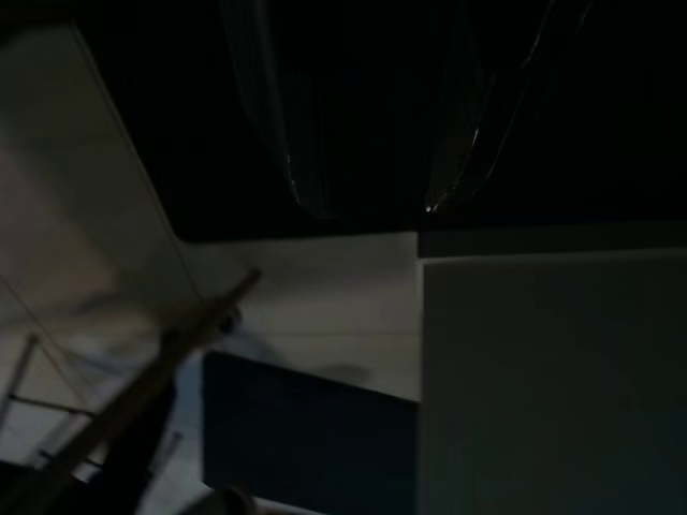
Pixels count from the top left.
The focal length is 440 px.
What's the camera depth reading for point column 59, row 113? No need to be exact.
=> 86 centimetres
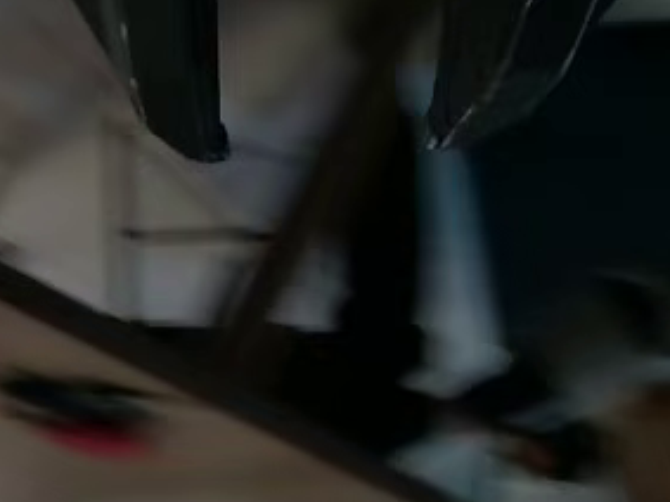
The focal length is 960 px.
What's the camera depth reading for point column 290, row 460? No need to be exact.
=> 88 centimetres
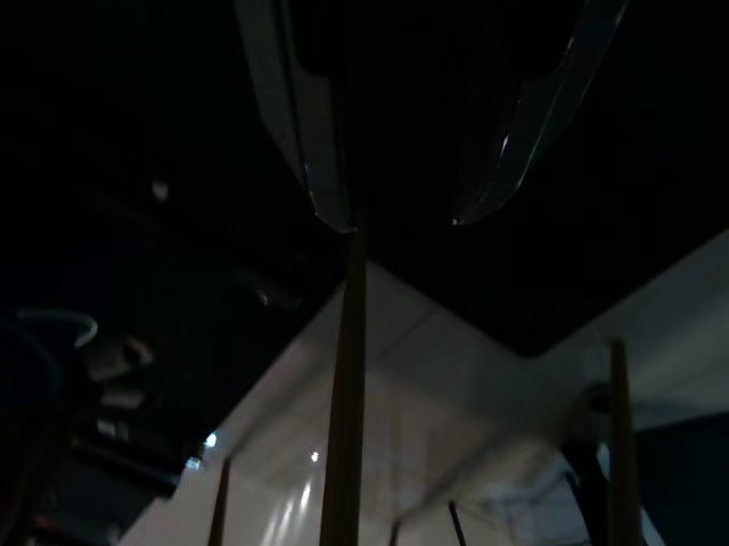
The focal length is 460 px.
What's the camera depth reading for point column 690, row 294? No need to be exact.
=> 83 centimetres
